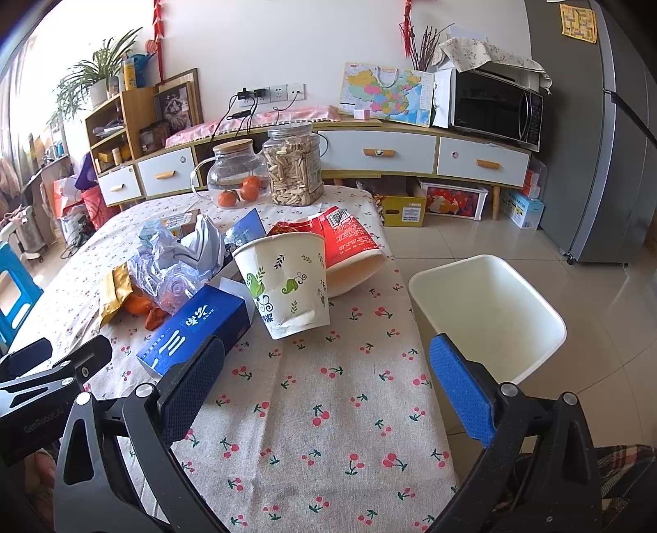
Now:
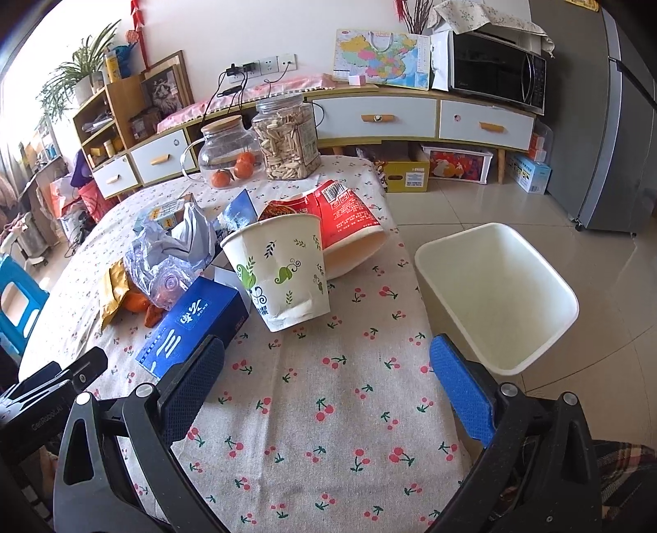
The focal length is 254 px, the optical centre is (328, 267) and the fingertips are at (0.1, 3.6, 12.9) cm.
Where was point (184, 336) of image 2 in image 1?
[189, 337]
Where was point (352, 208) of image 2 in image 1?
[354, 232]
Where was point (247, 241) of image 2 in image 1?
[259, 252]
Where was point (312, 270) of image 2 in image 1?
[316, 284]
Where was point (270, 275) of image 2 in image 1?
[278, 285]
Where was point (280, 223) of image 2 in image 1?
[289, 239]
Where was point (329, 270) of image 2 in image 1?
[330, 289]
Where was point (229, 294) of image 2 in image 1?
[235, 303]
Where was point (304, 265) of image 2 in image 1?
[309, 279]
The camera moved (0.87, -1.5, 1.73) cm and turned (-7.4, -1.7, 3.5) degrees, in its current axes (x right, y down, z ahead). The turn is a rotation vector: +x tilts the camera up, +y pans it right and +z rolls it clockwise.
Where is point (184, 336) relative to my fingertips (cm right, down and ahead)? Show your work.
In image 1: (189, 337)
Lens distortion: large, but it has little effect on this depth
Without the rotation = (189, 337) rotated by (7.4, 1.7, -3.5) degrees = (206, 310)
Parallax in y = 310 − 336 = -26 px
Pixels from centre = 310 − 267 = 43 px
Depth = (focal length × move down − pixels from centre × move ahead) ÷ parallax = (254 × (-1.5) − 43 × 1.73) ÷ (-26) = (-381 − 74.39) ÷ (-26) = -455.39 ÷ (-26) = 17.5 cm
Right of the camera ≈ -11.5 cm
Down from the camera ≈ 5.5 cm
From the fingertips = (right, down, depth) − fingertips = (-11.5, 5.5, 17.5) − (0.1, 3.6, 12.9) = (-11.6, 1.9, 4.6) cm
Between the fingers? no
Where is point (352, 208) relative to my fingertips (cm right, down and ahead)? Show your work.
In image 1: (354, 232)
Lens distortion: too large to triangulate
Estimated depth ≈ 24.6 cm
Right of the camera ≈ 2.4 cm
Down from the camera ≈ -5.9 cm
From the fingertips = (right, down, depth) − fingertips = (2.4, -5.9, 24.6) − (0.1, 3.6, 12.9) = (2.3, -9.5, 11.7) cm
Between the fingers? no
